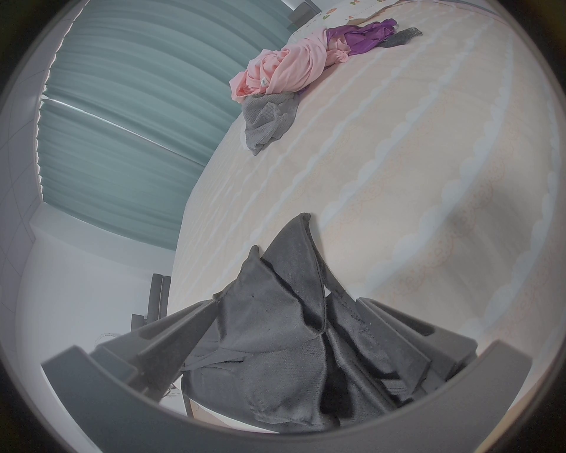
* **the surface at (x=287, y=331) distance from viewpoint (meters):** 0.120
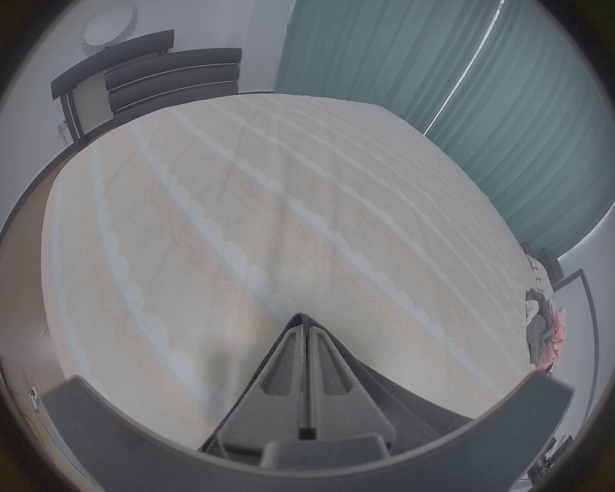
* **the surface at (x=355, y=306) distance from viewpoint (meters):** 0.126
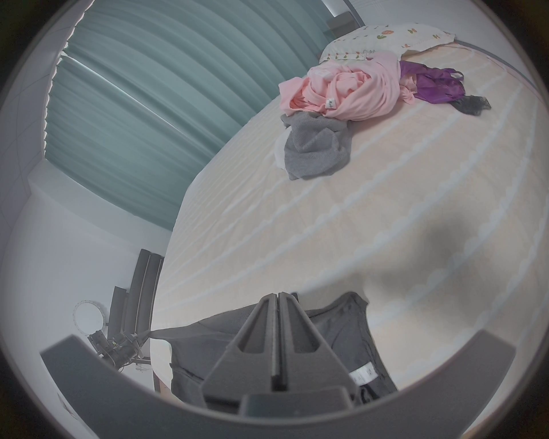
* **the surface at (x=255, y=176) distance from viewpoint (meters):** 0.437
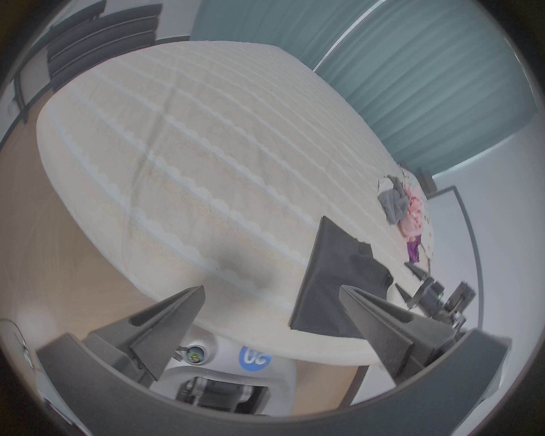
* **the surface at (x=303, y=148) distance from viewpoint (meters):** 0.342
